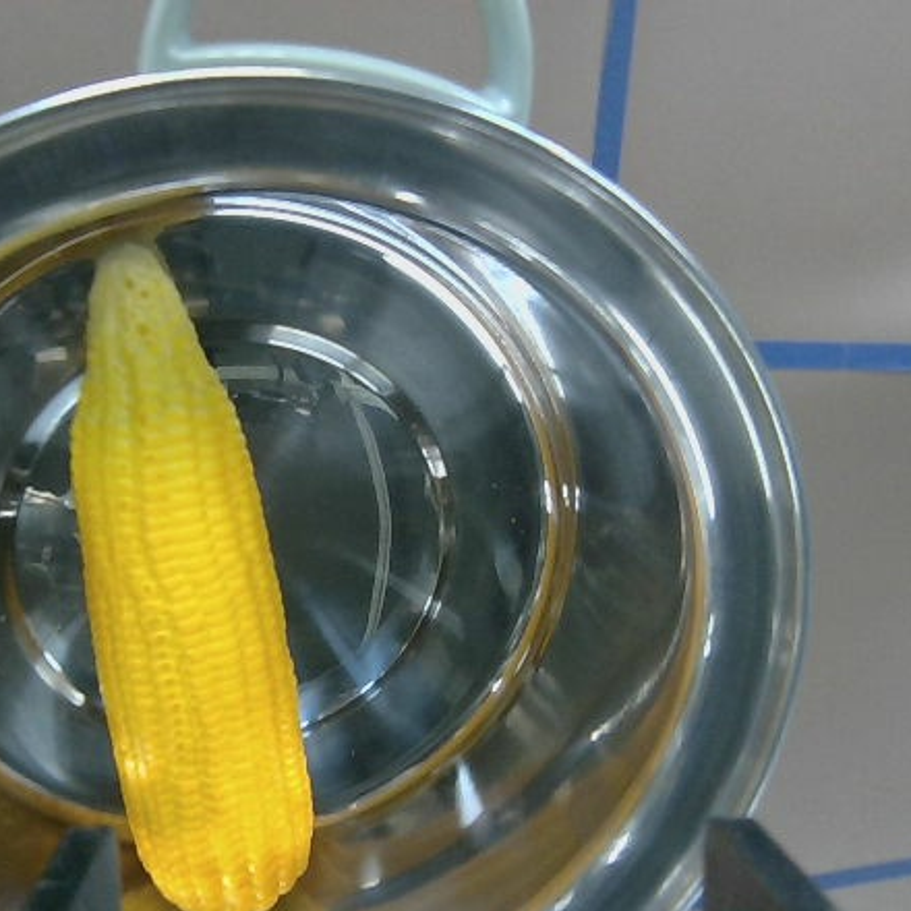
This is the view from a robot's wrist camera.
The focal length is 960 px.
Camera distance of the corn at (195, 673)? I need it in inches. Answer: Around 9.0 in
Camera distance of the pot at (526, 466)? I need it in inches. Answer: Around 10.8 in
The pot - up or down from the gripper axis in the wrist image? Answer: Up
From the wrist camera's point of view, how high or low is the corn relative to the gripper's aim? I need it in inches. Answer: 0.3 in up
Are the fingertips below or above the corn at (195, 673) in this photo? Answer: Below
